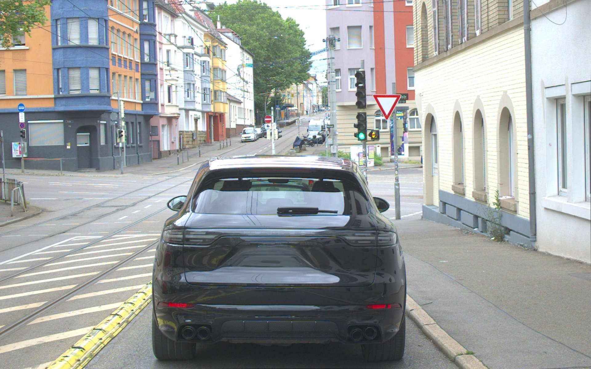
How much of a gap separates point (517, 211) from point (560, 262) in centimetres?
443

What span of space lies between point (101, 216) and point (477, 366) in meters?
26.6

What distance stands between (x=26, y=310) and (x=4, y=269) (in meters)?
5.53

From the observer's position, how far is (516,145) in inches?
796

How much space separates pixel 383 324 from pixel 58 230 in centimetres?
2223

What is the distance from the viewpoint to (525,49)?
18557mm

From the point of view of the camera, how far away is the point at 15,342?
9.56 m

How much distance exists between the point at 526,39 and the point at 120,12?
62.2 m

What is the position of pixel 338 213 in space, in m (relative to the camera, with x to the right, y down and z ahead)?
(0.33, 0.24, 7.63)

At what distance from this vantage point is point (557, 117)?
16593 millimetres

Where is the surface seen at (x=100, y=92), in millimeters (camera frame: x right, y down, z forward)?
(-13042, -5942, 71220)

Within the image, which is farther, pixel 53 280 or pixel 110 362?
pixel 53 280

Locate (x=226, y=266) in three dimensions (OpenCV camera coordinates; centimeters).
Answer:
(-48, 61, 748)

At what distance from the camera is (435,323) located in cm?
1031

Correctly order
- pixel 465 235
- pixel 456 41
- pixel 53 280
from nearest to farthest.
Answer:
pixel 53 280 < pixel 465 235 < pixel 456 41

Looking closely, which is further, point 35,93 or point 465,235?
point 35,93

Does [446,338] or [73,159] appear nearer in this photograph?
[446,338]

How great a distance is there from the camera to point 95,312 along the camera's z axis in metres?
11.6

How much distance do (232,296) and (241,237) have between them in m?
0.42

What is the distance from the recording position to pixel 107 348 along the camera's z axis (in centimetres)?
898

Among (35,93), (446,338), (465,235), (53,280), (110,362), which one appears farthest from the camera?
(35,93)

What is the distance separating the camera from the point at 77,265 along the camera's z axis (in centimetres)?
1776

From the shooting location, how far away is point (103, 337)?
9222mm
